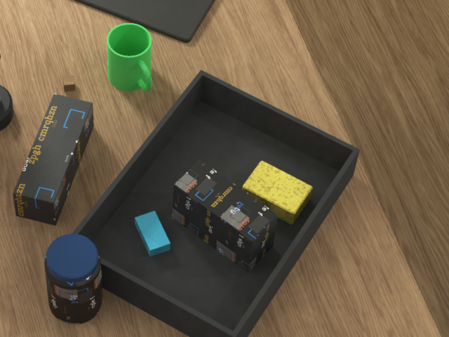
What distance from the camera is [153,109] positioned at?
222.3cm

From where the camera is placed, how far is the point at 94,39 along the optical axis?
2.303 m

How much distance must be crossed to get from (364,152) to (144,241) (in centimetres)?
131.8

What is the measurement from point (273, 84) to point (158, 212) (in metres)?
0.333

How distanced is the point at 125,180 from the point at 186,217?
4.49 inches

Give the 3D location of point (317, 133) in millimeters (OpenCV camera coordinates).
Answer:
(151, -58, 2123)

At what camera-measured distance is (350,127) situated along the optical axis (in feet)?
10.899

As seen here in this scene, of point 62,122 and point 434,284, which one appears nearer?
point 62,122

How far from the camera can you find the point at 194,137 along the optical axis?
2191mm

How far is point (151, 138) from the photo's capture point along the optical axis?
209.7cm

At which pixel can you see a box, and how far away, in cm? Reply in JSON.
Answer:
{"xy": [54, 159], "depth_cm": 207.2}

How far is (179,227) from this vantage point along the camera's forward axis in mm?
2090

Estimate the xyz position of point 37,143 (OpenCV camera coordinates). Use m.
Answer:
(-0.299, -0.040, 2.088)

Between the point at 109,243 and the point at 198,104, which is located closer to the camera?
the point at 109,243

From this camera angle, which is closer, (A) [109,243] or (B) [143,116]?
(A) [109,243]

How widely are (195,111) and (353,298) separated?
43.3cm

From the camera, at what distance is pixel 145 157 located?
2.109 m

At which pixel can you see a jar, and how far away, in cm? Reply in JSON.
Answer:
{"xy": [74, 279], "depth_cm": 187.1}

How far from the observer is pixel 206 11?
7.680 feet
